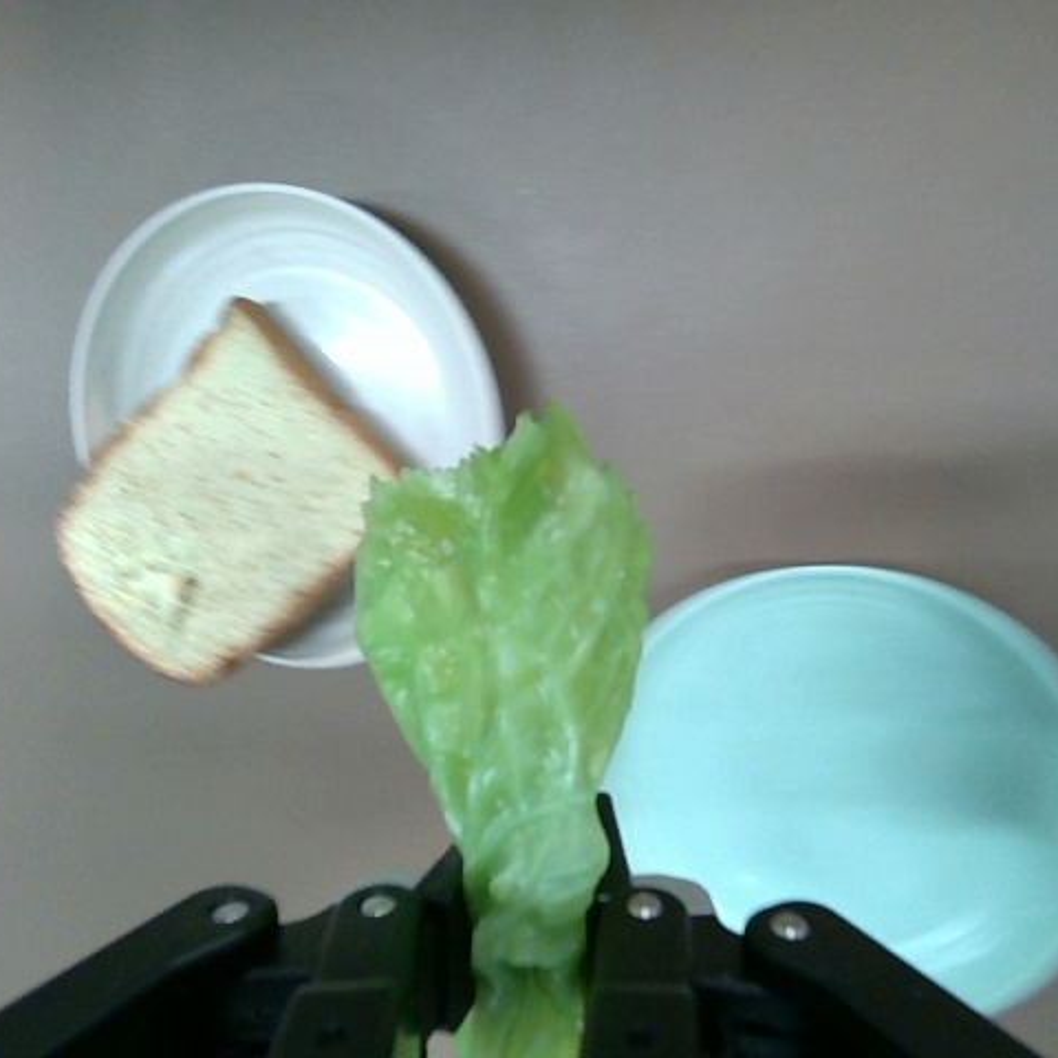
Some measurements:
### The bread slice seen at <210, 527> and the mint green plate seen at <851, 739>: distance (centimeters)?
27.7 cm

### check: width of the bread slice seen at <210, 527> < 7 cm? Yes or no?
no

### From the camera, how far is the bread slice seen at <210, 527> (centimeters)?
35.4 cm

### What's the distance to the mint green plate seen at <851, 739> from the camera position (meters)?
0.339 m

